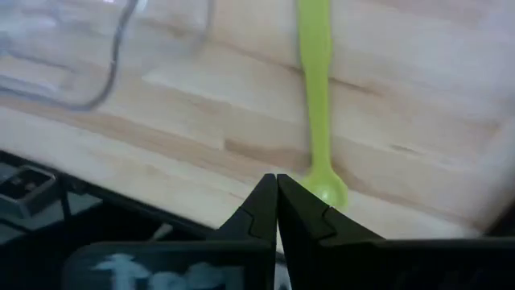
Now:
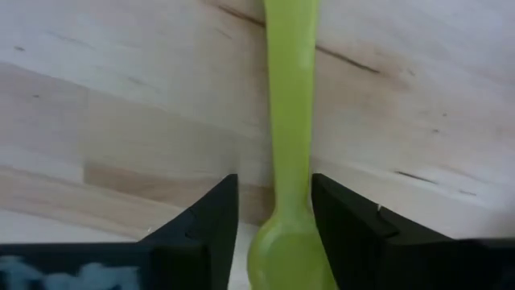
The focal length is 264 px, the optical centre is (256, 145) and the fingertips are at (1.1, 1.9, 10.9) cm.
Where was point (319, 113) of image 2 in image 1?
[338, 112]
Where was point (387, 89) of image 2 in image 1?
[372, 98]
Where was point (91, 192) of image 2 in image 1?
[227, 155]
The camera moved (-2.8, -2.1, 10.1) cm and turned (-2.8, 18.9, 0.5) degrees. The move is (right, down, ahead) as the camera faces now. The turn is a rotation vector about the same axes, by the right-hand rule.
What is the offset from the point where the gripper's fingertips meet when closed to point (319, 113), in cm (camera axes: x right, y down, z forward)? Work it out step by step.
In image 1: (338, 112)
Lens distortion: small
Corrected for the turn = (338, 112) rotated by (2.8, -18.9, -0.5) degrees = (248, 100)
Disparity in x = 248 - 319 = -71 px
Pixels from centre = 248 - 256 = -8 px
Depth = (focal length · move right - pixels from centre · move ahead) / disparity = (264 · (-2.8) - (-8) · 10.1) / (-71) = (-739.2 - (-80.8)) / (-71) = -658.4 / (-71) = 9.3 cm
Right of the camera = (x - centre x) · depth / focal length = (319 - 256) · 9.3 / 264 = 2.2 cm
Down from the camera = (y - centre y) · depth / focal length = (113 - 145) · 9.3 / 264 = -1.1 cm
Offset = (right, down, depth) - fingertips = (2.2, -1.1, 9.3) - (1.1, 1.9, 10.9) = (1.1, -3.0, -1.6) cm
Between the fingers? no
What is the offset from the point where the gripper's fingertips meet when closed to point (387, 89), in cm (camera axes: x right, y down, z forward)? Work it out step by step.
In image 1: (372, 98)
Lens distortion: small
Corrected for the turn = (372, 98) rotated by (2.8, -18.9, -0.5) degrees = (278, 88)
Disparity in x = 278 - 387 = -109 px
Pixels from centre = 278 - 256 = 22 px
Depth = (focal length · move right - pixels from centre · move ahead) / disparity = (264 · (-2.8) - 22 · 10.1) / (-109) = (-739.2 - 222.2) / (-109) = -961.4 / (-109) = 8.8 cm
Right of the camera = (x - centre x) · depth / focal length = (387 - 256) · 8.8 / 264 = 4.4 cm
Down from the camera = (y - centre y) · depth / focal length = (89 - 145) · 8.8 / 264 = -1.9 cm
Offset = (right, down, depth) - fingertips = (4.4, -1.9, 8.8) - (1.1, 1.9, 10.9) = (3.3, -3.8, -2.1) cm
Between the fingers? no
